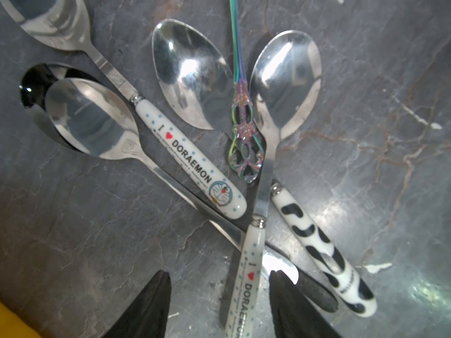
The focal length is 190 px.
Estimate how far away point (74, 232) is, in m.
0.121
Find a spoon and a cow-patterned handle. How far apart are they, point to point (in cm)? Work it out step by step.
Spoon: pixel (246, 281), depth ≈ 10.5 cm
Cow-patterned handle: pixel (322, 251), depth ≈ 10.5 cm
Gap in the image plane ≈ 4.5 cm
Depth gap = 10.5 − 10.5 = 0.0 cm
Straight-line distance = √(gap in the image plane² + depth gap²) = √(4.5² + 0.0²) = 4.5 cm
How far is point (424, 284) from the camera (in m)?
0.118
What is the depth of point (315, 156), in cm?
11.3
